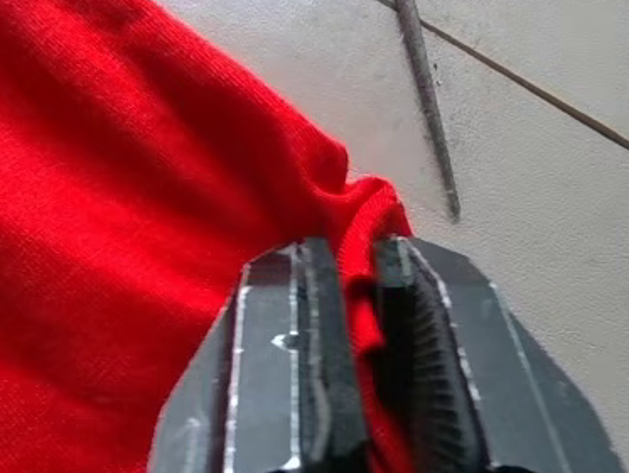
> Let me know the depth of the point at (177, 186).
A) 10.1cm
B) 5.5cm
A)
> Hey, which is nearer the camera, the point at (177, 448) or the point at (469, 208)?
A) the point at (177, 448)
B) the point at (469, 208)
A)
> how about the point at (434, 281), is it farther than 10cm from the camera
A) Yes
B) No
B)
> How far does the point at (280, 406) lie from the point of view of this shot?
A) 2.9cm
B) 6.3cm
C) 13.5cm
D) 29.0cm
B)
> how far away is the point at (188, 93) from the camera in this shot
A) 16.8cm
B) 27.3cm
C) 10.3cm
D) 6.3cm
C)
> How far apart, point to point, are the point at (469, 208) and the point at (177, 448)?
A) 43.7cm
B) 7.0cm
C) 23.7cm
D) 12.9cm
B)
